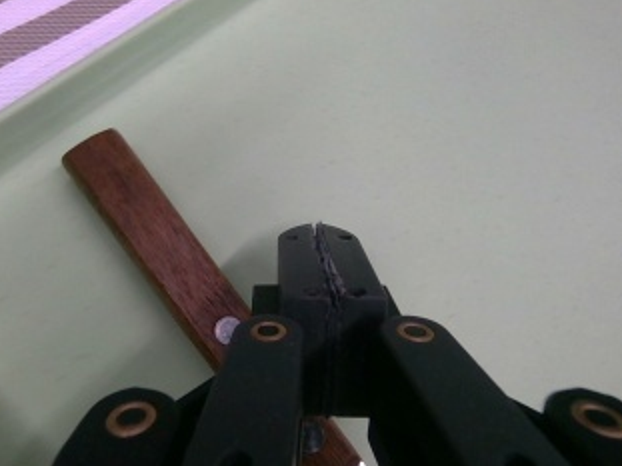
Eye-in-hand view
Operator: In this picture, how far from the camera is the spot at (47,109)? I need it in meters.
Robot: 0.111 meters.
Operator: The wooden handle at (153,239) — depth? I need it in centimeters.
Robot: 10.2 centimeters.
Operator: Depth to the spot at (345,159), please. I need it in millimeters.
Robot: 132 millimeters.
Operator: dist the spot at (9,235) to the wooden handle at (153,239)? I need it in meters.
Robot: 0.037 meters.
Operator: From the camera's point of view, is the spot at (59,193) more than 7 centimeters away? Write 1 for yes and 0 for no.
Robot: 1
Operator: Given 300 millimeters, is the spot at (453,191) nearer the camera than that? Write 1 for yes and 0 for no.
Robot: 1
